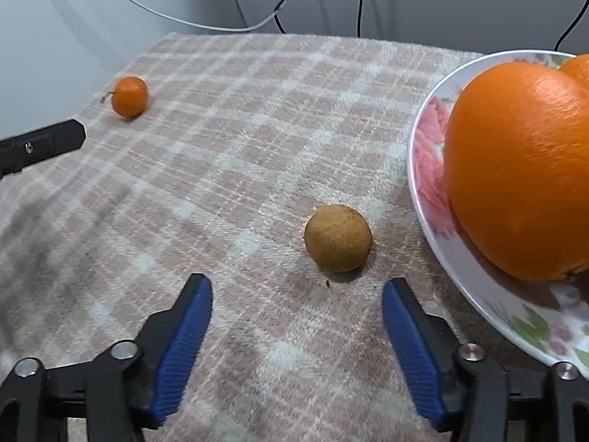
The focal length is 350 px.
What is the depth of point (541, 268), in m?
0.083
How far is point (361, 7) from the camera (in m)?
0.402
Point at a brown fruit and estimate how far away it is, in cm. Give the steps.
Pixel: (337, 233)
Edge pixels: (306, 224), (369, 251)
Size in the image = √((369 − 306)² + (251 − 224)²) = 69 px
True size ≈ 2.8 cm
Depth = focal length × true size / size in the image = 350 × 2.8 / 69 = 14.2 cm
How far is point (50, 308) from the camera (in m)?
0.172
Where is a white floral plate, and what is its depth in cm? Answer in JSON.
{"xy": [551, 320], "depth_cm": 8.6}
